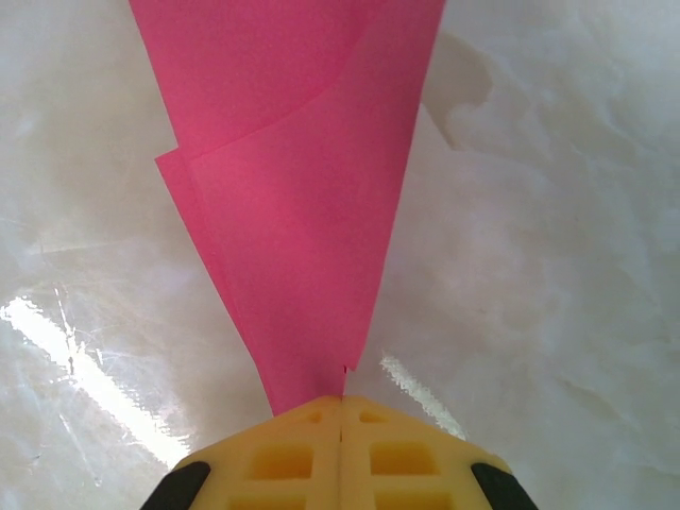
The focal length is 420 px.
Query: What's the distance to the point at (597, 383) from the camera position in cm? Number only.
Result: 13
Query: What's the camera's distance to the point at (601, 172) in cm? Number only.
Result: 13
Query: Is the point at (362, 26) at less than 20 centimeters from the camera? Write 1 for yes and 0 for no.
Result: 1
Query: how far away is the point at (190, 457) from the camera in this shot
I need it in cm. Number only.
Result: 7
